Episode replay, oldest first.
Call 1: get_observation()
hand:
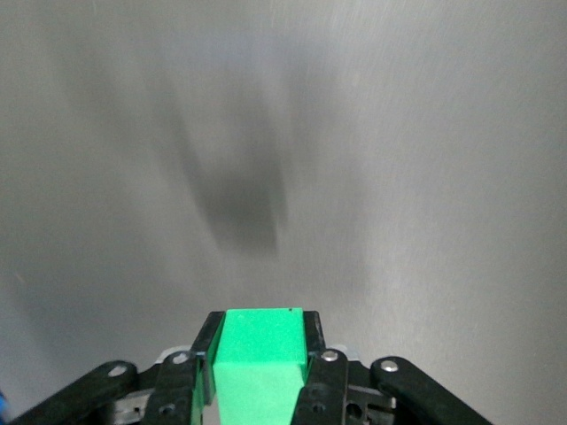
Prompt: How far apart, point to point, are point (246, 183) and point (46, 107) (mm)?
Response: 119

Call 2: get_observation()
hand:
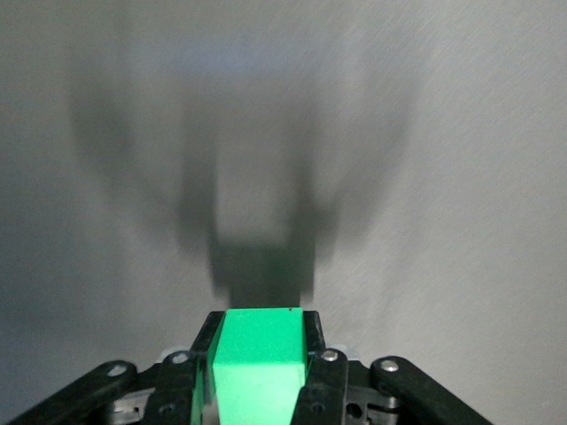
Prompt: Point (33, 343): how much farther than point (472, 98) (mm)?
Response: 60

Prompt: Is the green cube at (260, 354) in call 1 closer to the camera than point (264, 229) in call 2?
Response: Yes

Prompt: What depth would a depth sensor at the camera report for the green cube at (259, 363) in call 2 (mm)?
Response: 123

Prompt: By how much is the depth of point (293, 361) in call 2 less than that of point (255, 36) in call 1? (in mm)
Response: 45

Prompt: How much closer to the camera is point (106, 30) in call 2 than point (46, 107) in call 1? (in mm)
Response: 54

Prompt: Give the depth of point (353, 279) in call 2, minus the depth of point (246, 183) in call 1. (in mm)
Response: -28

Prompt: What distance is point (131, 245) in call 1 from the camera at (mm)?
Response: 218

